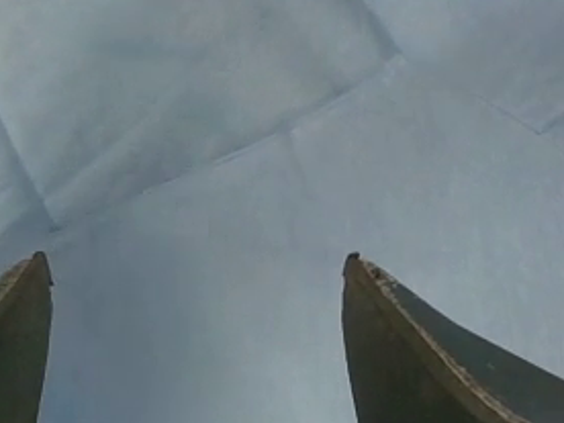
Distance of pixel <156, 334> from the lens? Measure in centimeters. A rough figure will do. Don't use digits.
thirty-two centimetres
is pixel <56, 17> more distant from the lens than pixel <417, 166>
yes
distance camera pixel <344, 182>
Measure in centimeters. A rough figure will do. Don't use digits.
twenty-nine centimetres
